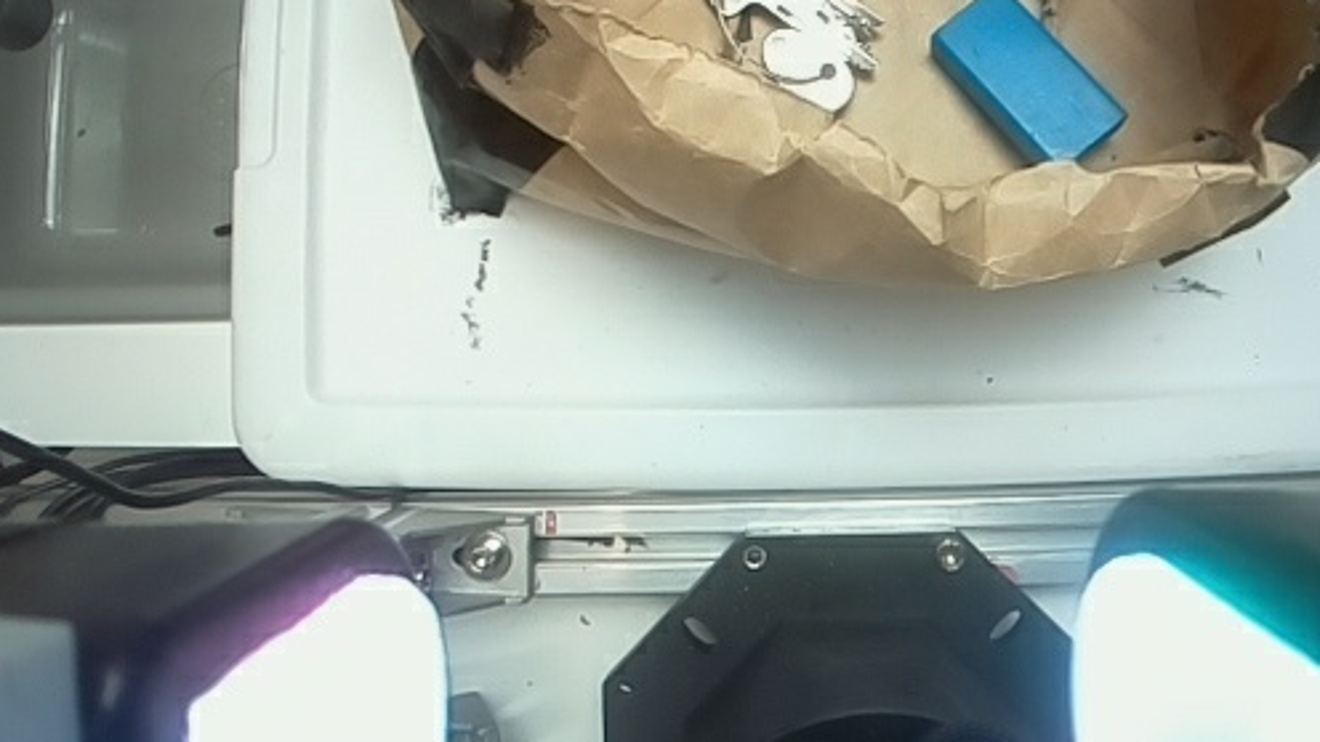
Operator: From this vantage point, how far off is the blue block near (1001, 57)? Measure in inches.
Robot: The camera is 11.0 in from the blue block near (1001, 57).
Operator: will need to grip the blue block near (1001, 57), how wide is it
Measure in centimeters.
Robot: I'd estimate 3.2 cm.
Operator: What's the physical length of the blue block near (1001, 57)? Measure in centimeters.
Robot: Roughly 6.0 cm.
